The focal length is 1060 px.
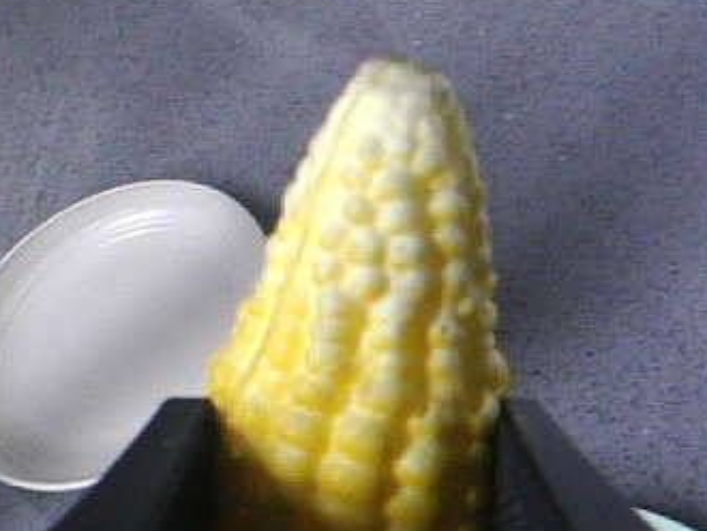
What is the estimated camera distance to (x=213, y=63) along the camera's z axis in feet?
2.414

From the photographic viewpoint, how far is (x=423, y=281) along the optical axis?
10.6 centimetres

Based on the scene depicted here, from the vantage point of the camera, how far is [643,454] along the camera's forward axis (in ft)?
1.568

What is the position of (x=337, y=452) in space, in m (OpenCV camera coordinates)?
(-0.002, 0.018, 0.103)

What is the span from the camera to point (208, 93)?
2.359ft

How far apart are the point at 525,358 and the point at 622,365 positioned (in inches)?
1.83

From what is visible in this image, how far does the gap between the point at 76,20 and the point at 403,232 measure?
771 millimetres

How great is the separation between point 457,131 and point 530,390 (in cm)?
41.7

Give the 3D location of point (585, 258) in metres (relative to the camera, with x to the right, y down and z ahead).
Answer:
(0.121, -0.004, 0.549)

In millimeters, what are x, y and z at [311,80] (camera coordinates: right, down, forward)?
(-27, -122, 689)

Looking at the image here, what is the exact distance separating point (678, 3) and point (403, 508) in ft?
1.918

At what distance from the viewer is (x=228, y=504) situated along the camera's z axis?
0.092 m

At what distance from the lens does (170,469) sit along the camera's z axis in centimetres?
9.6

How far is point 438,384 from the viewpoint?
0.105 meters

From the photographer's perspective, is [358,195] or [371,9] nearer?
[358,195]

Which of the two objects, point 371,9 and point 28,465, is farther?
point 371,9

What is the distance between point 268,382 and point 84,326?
0.531 m

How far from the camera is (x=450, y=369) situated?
10.6cm

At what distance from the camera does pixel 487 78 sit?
0.641 m

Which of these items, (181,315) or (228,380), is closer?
(228,380)

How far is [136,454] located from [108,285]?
54.4cm

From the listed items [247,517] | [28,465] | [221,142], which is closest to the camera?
[247,517]

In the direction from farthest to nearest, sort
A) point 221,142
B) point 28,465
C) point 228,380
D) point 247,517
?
point 221,142 → point 28,465 → point 228,380 → point 247,517
